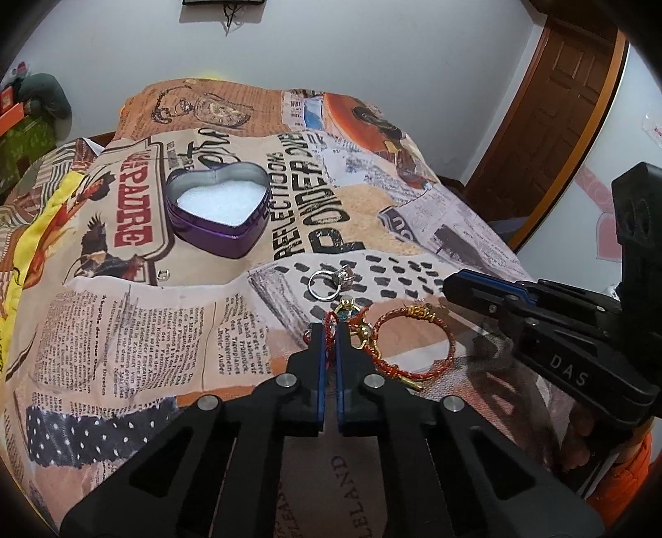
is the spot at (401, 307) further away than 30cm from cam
No
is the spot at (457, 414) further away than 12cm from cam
No
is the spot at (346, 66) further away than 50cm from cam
Yes
